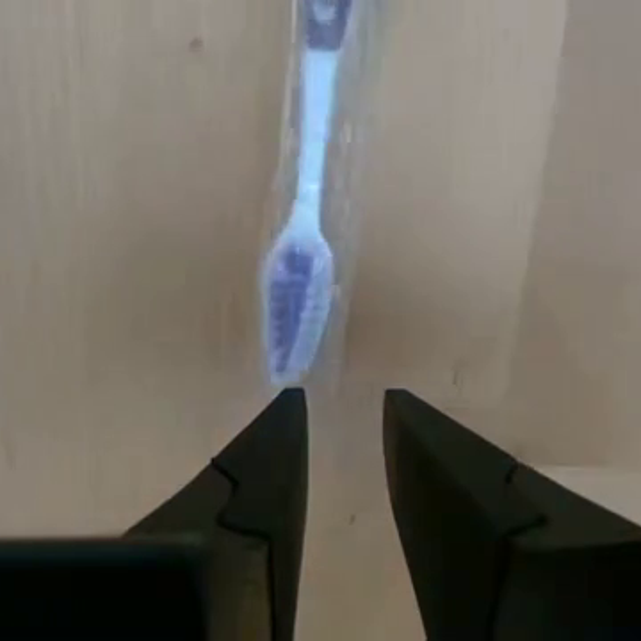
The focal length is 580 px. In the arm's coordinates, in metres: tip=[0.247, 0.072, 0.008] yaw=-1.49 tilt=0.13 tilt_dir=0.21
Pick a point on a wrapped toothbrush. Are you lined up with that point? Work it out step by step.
Wrapped toothbrush: at (303, 267)
Where the gripper would land: (346, 384)
Gap right in the picture ≈ -0.010 m
Gap up in the picture ≈ 0.025 m
Picture right, in the arm's axes = (cos(yaw), sin(yaw)) = (cos(-1.49), sin(-1.49)) = (0.081, -0.997)
Picture up, in the arm's axes = (-sin(yaw), cos(yaw)) = (0.997, 0.081)
Move = gap right * picture right + gap up * picture up = -0.010 * (0.081, -0.997) + 0.025 * (0.997, 0.081) = (0.024, 0.012) m
Target = tip + move = (0.247, 0.072) + (0.024, 0.012) = (0.271, 0.084) m
Distance to move = sqrt(0.024^2 + 0.012^2) = 0.027 m
Lined up (within 0.02 m)? 0.027 >= 0.02, so no
